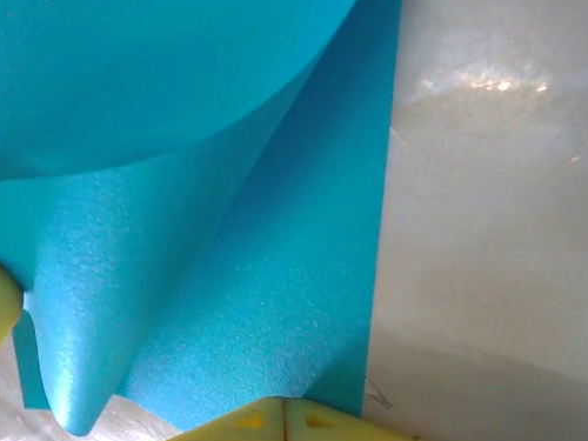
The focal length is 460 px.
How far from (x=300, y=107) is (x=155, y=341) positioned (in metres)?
0.067

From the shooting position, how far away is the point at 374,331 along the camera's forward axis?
3.00 inches

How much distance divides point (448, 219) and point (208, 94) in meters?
0.046

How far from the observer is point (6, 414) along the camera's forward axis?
7.41 inches

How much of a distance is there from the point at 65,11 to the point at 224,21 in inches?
1.73

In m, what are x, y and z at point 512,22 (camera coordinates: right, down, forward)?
(0.025, -0.023, 0.056)

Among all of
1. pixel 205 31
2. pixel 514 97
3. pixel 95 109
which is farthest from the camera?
pixel 95 109

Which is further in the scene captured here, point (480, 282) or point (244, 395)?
point (244, 395)

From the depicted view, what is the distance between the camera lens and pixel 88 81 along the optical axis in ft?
0.324

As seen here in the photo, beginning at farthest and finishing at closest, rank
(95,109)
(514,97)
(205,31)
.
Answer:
(95,109) > (205,31) > (514,97)

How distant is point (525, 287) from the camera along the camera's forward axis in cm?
6.2

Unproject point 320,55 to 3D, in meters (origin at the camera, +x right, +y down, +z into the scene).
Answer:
(0.004, -0.024, 0.069)

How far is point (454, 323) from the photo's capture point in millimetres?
68

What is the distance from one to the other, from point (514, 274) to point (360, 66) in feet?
0.116

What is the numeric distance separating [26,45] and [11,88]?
1.5 centimetres

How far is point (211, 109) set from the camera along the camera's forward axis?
0.082 m

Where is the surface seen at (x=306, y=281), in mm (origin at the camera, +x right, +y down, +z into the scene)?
(2, 11, 80)

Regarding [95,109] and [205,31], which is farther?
[95,109]

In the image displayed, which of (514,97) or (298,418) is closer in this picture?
(514,97)

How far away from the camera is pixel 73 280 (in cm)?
7.8

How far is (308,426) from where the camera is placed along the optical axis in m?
0.076

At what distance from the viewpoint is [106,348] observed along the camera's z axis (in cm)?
8.7
